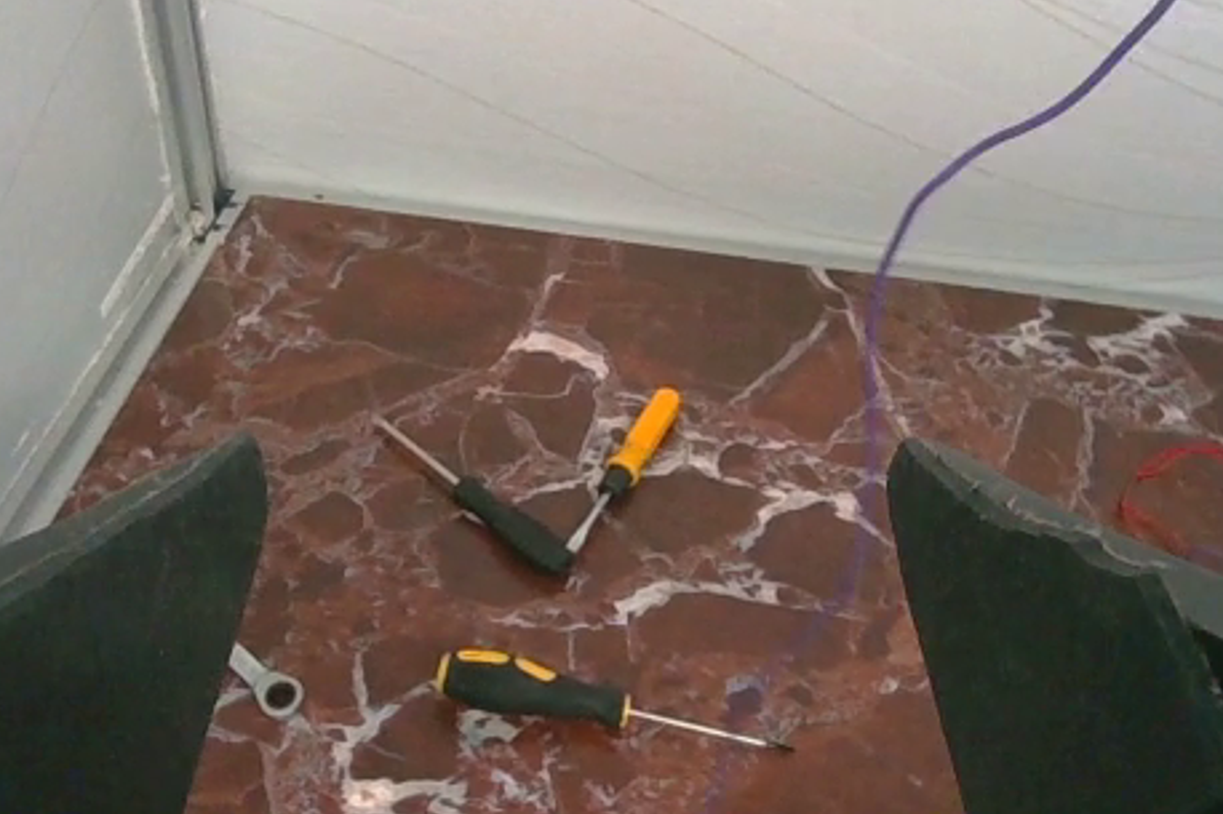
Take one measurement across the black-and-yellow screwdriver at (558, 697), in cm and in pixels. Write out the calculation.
True span ≈ 14.4 cm
Edges: (438, 667), (757, 747)
Apparent span = √((757 − 438)² + (747 − 667)²) = 329 px
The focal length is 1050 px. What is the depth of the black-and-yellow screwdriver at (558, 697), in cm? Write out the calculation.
Distance = focal length × true span / apparent span = 1050 × 14.4 / 329 = 46.0 cm
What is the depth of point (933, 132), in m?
0.690
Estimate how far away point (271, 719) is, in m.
0.449
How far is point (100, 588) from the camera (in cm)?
9.8
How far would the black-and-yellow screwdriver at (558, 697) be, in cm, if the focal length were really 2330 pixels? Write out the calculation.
Distance = focal length × true span / apparent span = 2330 × 14.4 / 329 = 102.0 cm
